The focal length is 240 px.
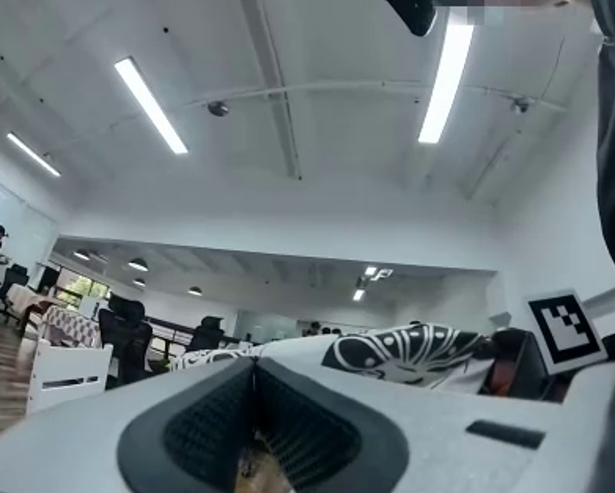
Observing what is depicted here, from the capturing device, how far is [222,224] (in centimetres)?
336.7

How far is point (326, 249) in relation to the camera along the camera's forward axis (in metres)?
3.126

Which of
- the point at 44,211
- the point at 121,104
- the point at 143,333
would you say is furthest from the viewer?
the point at 44,211

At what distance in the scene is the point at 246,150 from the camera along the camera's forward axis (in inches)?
132.24

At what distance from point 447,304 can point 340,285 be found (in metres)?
2.379

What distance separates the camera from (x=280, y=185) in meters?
3.563

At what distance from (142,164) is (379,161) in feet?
13.622

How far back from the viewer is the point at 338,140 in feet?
9.828

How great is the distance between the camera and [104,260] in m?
4.730

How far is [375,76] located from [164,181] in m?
3.834

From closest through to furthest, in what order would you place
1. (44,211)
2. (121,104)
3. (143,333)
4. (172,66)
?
(143,333)
(172,66)
(121,104)
(44,211)

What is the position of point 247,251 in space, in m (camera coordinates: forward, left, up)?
(3.180, 0.816, -0.066)

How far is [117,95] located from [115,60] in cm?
58.8

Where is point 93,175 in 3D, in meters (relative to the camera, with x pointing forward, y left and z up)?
(3.856, 4.747, 1.652)

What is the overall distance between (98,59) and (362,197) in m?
4.070

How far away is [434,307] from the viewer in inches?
183.92

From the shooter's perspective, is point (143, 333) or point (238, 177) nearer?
point (143, 333)

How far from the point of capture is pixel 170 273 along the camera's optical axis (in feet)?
18.700

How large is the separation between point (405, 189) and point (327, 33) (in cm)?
225.2

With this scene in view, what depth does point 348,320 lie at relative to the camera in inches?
215.79

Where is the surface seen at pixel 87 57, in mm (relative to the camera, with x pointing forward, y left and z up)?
(1685, 2661, 2505)

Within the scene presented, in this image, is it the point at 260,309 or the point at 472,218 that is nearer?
the point at 472,218
